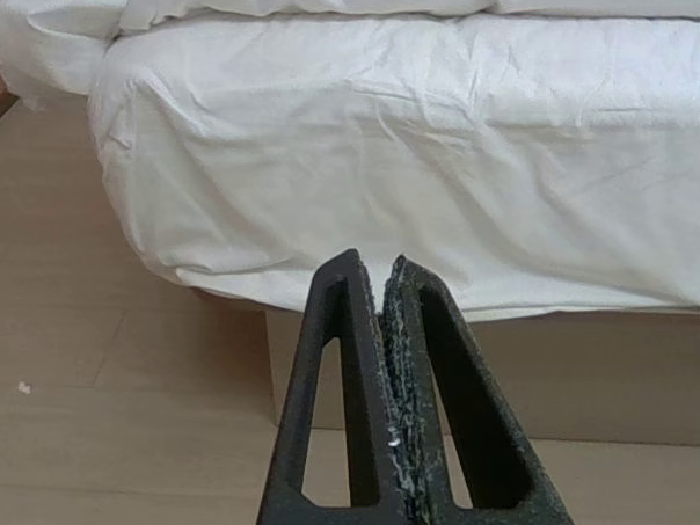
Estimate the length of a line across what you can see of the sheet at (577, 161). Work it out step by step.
True span ≈ 29.9 cm
Endpoints: (577, 308), (578, 19)
Span in pixels = √((578 - 577)² + (308 - 19)²) = 289 px
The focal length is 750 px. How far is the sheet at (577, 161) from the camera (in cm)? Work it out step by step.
Depth = focal length · true span / span in pixels = 750 · 29.9 / 289 = 77.6 cm
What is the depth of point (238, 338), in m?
1.253
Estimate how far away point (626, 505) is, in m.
1.010
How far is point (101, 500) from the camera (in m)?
1.023
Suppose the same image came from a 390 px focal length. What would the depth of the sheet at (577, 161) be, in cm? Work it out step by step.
Depth = focal length · true span / span in pixels = 390 · 29.9 / 289 = 40.3 cm
